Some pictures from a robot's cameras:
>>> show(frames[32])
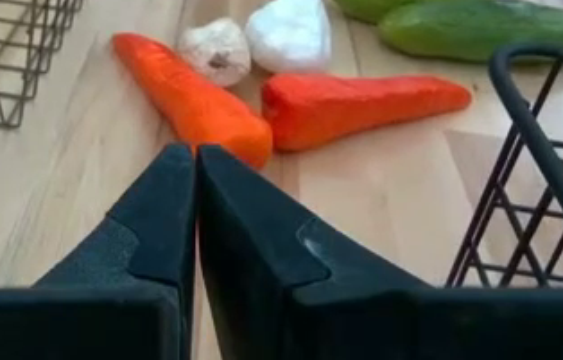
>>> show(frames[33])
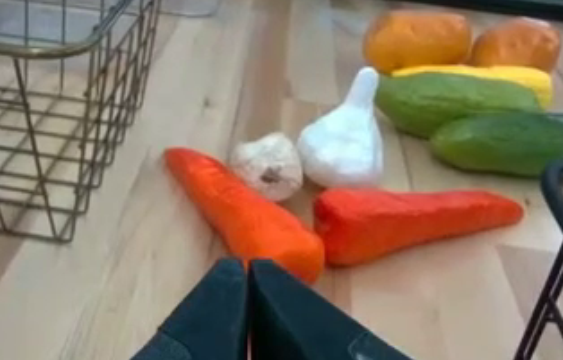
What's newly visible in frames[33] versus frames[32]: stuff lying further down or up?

up

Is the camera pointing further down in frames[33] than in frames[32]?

no

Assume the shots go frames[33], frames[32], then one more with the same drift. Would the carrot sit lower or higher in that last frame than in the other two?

higher

